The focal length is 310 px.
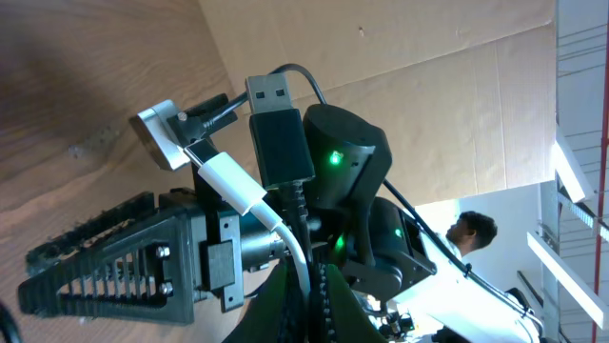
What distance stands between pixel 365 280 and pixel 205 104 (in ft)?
0.567

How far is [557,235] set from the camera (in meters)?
3.336

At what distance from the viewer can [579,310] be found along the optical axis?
3534 millimetres

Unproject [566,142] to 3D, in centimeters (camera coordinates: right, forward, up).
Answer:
(252.7, 297.3, 28.7)

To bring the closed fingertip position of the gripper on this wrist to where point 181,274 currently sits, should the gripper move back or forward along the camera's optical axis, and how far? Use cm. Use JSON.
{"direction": "forward", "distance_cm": 7.2}

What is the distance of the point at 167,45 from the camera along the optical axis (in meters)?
0.589

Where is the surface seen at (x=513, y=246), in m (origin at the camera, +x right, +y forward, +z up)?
(2.510, 3.722, -0.902)

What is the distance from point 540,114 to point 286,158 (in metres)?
0.919

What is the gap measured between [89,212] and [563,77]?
11.978 feet

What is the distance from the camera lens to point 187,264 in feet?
0.552

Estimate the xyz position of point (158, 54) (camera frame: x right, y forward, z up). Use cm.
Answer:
(-26.6, 55.1, 21.0)

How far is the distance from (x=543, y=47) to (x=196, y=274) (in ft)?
2.918

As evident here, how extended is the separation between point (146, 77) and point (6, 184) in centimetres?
27.9

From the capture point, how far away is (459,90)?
78.0cm

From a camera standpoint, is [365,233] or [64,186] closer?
[365,233]

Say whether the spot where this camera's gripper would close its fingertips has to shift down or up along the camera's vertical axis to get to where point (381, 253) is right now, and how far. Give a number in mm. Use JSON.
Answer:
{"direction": "down", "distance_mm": 30}

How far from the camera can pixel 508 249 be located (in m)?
3.748

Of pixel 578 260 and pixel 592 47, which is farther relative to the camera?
pixel 578 260

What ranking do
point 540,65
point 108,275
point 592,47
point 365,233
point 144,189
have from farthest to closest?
point 592,47
point 540,65
point 144,189
point 365,233
point 108,275

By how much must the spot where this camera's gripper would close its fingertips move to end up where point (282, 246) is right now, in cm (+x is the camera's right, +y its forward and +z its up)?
(-1.7, 13.5, -2.2)

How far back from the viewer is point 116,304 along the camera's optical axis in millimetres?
157

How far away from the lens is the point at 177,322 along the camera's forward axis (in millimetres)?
169

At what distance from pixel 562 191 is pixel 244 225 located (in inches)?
159.69

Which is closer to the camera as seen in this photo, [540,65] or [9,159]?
[9,159]

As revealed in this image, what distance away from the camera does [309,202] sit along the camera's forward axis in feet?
0.739

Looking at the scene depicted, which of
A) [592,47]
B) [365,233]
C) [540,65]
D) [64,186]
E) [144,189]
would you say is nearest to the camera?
[365,233]

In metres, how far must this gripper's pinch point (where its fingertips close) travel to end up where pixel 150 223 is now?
0.111
